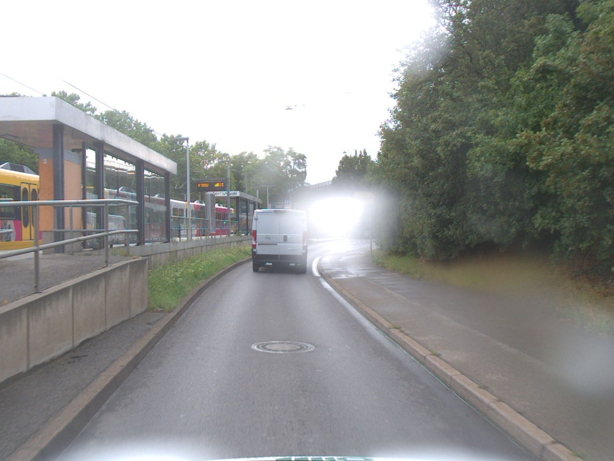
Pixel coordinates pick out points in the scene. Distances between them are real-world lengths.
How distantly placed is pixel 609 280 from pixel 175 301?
329 inches

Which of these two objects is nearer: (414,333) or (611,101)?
(414,333)

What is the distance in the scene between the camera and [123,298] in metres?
8.86

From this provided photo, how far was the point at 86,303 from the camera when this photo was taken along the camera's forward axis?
737cm

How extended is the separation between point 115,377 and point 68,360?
84 centimetres

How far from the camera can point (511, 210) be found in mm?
15586

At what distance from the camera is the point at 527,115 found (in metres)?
12.5

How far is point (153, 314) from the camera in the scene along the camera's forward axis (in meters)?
10.1

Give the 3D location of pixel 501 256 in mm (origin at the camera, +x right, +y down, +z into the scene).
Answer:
(5462, 705, 17517)

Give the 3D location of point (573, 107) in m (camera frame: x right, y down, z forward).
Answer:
(4.62, -2.03, 10.85)

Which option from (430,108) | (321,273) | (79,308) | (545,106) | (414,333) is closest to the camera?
(79,308)

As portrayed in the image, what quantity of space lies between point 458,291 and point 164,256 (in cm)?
1002

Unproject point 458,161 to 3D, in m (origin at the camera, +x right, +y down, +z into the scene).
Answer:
(3.81, -1.67, 15.74)

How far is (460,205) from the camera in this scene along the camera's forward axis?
1799 centimetres

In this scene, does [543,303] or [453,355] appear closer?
[453,355]

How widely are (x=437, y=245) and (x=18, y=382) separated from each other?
50.5 ft

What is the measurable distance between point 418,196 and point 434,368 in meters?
14.3

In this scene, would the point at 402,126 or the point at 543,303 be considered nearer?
the point at 543,303

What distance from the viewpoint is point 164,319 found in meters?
9.71

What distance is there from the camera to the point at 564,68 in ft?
35.2

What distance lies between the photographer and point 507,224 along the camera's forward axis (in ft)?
49.8

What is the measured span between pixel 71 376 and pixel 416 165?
1329 cm

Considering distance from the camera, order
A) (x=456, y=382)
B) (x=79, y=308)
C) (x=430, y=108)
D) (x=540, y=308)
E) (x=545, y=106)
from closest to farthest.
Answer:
(x=456, y=382) < (x=79, y=308) < (x=540, y=308) < (x=545, y=106) < (x=430, y=108)
